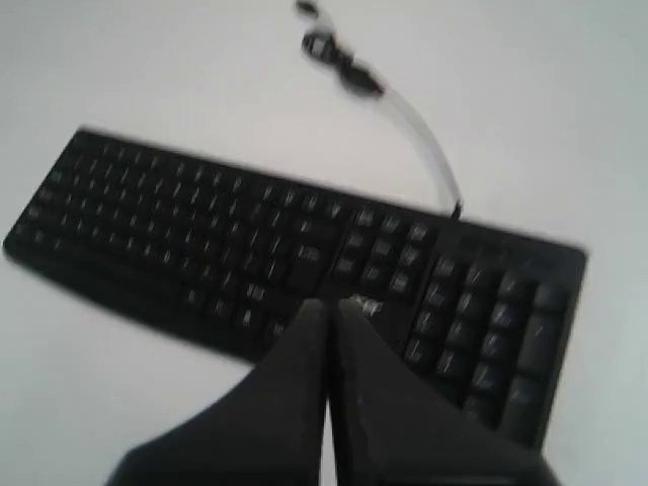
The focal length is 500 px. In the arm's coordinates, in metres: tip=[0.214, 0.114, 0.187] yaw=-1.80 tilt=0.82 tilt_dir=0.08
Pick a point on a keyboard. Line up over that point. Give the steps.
Keyboard: at (200, 248)
Where the gripper would land: (421, 412)
Error right in the image ≈ -0.153 m
Error up in the image ≈ 0.112 m
Image right, in the arm's axes = (cos(yaw), sin(yaw)) = (cos(-1.80), sin(-1.80)) = (-0.227, -0.974)
Image up, in the arm's axes = (-sin(yaw), cos(yaw)) = (0.974, -0.227)
Move = error right × image right + error up × image up = -0.153 × (-0.227, -0.974) + 0.112 × (0.974, -0.227) = (0.144, 0.124) m
Target = tip + move = (0.214, 0.114) + (0.144, 0.124) = (0.358, 0.238) m
Distance to move = √(0.144² + 0.124²) = 0.190 m
Lined up before the move (within 0.02 m)? 0.190 ≥ 0.02, so no
